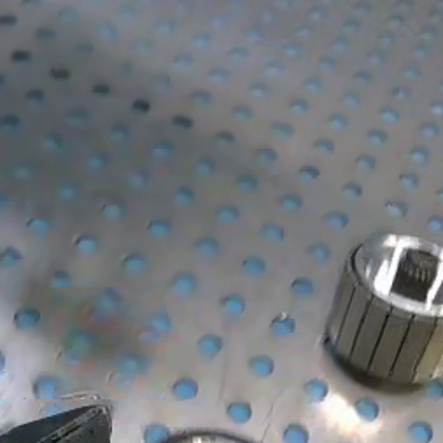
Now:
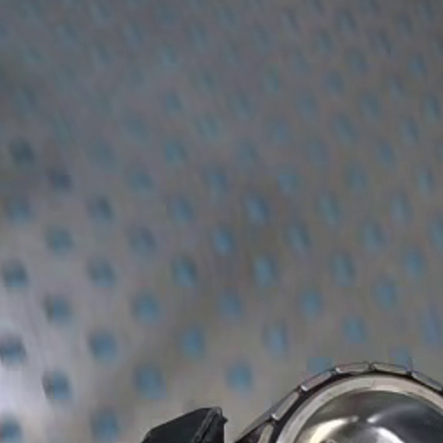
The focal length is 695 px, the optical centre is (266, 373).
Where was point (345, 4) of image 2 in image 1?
out of view
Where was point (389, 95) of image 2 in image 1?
[393, 30]
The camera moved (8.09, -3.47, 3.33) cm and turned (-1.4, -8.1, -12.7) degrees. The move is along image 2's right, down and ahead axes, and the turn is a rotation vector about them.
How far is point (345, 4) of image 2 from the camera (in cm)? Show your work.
Match in image 1: out of view, so can't triangulate
Estimated depth ≈ 25.8 cm
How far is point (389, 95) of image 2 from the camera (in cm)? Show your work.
Match in image 1: (393, 30)
Lens distortion: too large to triangulate
Estimated depth ≈ 23.7 cm
